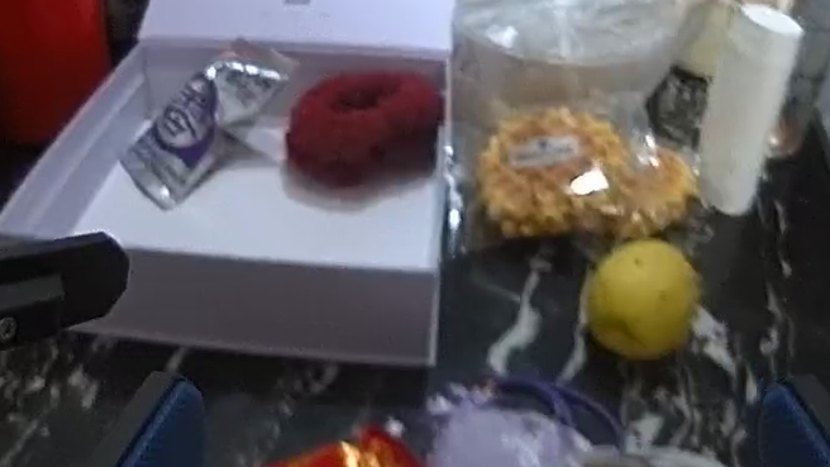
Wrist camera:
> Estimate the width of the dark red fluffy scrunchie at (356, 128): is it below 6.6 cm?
No
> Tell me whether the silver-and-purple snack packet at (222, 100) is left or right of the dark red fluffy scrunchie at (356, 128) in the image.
Left
